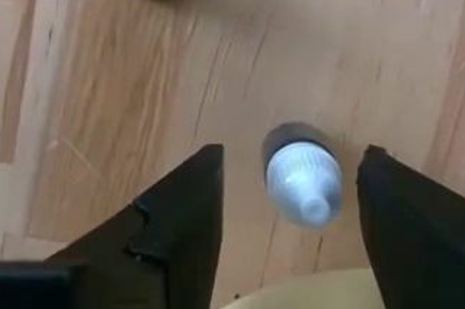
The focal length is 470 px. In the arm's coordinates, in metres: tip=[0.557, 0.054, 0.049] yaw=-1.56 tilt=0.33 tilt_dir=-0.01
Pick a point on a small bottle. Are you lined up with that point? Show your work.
Small bottle: pixel (302, 167)
Where the gripper would land: (299, 171)
Error right in the picture ≈ 0.000 m
Error up in the picture ≈ 0.002 m
Picture right, in the arm's axes = (cos(yaw), sin(yaw)) = (cos(-1.56), sin(-1.56)) = (0.011, -1.000)
Picture up, in the arm's axes = (-sin(yaw), cos(yaw)) = (1.000, 0.011)
Move = error right · picture right + error up · picture up = 0.000 · (0.011, -1.000) + 0.002 · (1.000, 0.011) = (0.002, 0.000) m
Goal = tip + move = (0.557, 0.054) + (0.002, 0.000) = (0.559, 0.054) m
Length of the move = √(0.002² + 0.000²) = 0.002 m
Lined up (within 0.02 m)? 0.002 < 0.02, so yes
